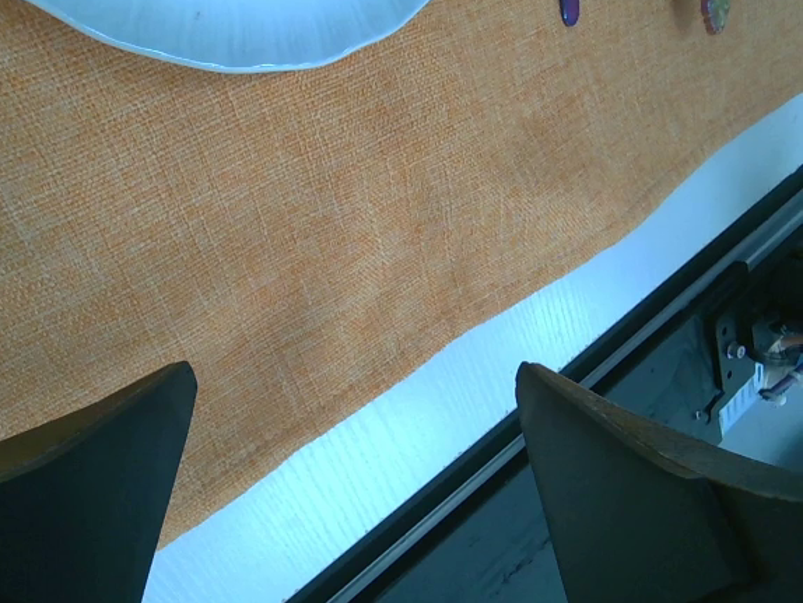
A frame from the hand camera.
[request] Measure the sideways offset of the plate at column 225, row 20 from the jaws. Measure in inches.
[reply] left by 1.4 inches
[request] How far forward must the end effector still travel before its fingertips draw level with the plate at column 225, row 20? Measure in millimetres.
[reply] 81 millimetres
